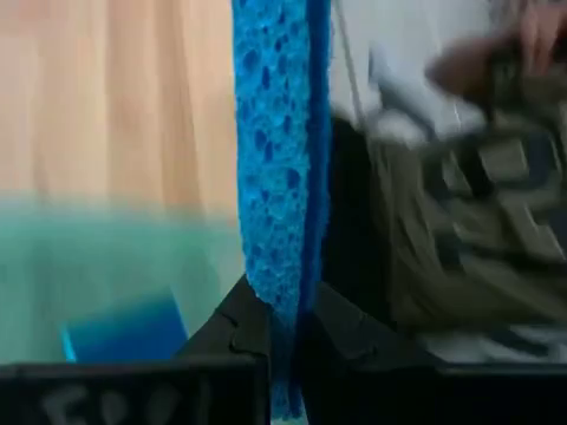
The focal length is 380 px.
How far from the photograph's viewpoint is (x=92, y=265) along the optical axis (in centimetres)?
23.5

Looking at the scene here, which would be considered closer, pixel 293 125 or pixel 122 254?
pixel 293 125

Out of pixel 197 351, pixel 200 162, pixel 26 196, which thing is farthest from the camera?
pixel 200 162

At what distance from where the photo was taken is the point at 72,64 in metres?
0.27

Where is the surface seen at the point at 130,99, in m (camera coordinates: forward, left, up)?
(0.299, 0.124, 0.091)

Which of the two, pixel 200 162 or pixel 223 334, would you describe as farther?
pixel 200 162

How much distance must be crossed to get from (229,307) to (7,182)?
0.21 meters

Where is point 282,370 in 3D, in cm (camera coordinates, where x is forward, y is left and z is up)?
(8.0, 0.0, -3.3)

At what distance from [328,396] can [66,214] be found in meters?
0.22

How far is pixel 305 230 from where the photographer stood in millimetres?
75

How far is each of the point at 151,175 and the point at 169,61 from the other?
118 mm

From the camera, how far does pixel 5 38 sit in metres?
0.24

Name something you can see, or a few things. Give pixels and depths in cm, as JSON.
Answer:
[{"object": "sponge", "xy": [275, 167], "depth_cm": 7.1}]

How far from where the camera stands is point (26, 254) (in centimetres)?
21.1

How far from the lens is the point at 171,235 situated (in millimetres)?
284

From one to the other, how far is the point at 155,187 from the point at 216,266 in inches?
3.09

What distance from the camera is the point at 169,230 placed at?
0.933 ft

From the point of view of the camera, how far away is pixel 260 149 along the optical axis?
70 mm
